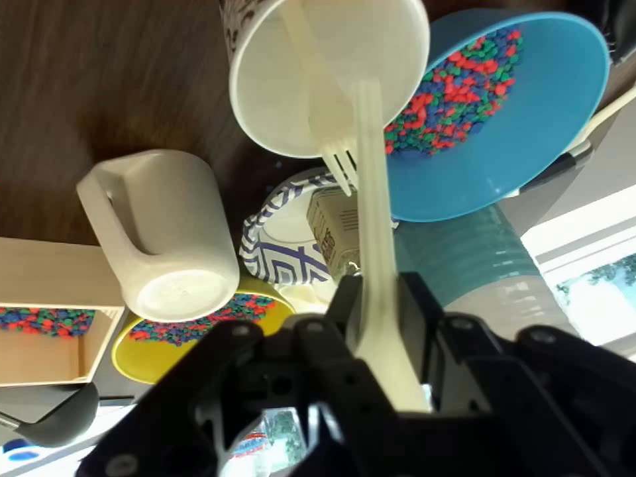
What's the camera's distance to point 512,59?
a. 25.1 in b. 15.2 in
b
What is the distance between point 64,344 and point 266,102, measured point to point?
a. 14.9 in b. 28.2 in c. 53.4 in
a
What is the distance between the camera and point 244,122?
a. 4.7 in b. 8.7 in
b
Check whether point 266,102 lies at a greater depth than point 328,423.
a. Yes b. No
a
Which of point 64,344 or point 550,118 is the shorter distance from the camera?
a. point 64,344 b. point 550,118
b
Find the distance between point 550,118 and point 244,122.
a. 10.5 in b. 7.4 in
a
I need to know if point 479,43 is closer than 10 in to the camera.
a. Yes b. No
b
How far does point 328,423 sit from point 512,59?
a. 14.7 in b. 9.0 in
a
